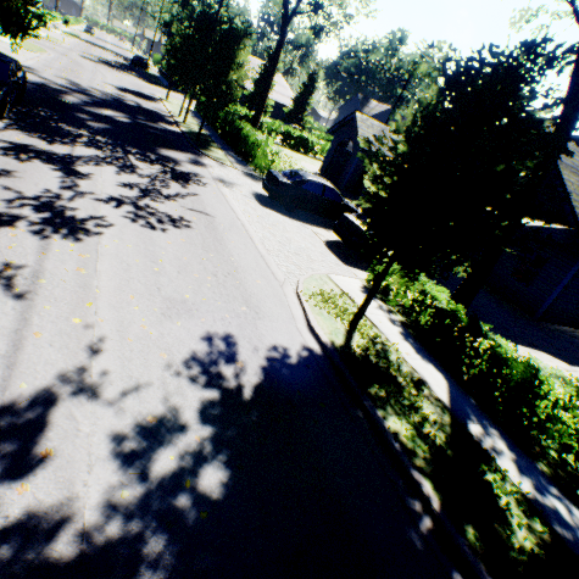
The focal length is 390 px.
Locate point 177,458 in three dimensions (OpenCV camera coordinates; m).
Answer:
(-1.32, 1.95, 4.60)

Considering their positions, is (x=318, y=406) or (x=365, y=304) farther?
(x=365, y=304)

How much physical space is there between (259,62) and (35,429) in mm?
62904

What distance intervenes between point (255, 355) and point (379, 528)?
306cm

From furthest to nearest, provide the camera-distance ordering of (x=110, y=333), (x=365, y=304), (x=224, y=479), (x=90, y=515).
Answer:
(x=365, y=304)
(x=110, y=333)
(x=224, y=479)
(x=90, y=515)

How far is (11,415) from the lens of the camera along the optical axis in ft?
13.4

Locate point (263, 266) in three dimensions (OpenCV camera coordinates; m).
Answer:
(-0.72, -0.64, 10.39)

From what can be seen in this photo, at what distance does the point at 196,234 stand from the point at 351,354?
16.8 feet

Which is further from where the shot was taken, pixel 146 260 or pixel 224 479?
pixel 146 260

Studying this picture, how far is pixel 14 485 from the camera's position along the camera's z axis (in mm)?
3589

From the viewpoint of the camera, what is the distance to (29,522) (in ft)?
11.2

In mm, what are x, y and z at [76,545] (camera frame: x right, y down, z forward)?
(-1877, 2226, 3461)

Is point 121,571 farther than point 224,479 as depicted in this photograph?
No

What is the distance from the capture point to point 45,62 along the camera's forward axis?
24.2 metres

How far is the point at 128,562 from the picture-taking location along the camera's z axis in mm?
3550

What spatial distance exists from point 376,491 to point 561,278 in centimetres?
1589

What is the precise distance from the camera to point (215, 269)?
901 centimetres

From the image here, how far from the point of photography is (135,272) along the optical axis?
7487 mm

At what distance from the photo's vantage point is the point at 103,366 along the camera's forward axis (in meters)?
5.20

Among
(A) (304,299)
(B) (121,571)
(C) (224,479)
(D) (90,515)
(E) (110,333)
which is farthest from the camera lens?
(A) (304,299)

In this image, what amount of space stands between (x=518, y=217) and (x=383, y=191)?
2.40 m

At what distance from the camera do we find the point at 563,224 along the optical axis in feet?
54.8

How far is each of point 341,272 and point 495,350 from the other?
4993 mm
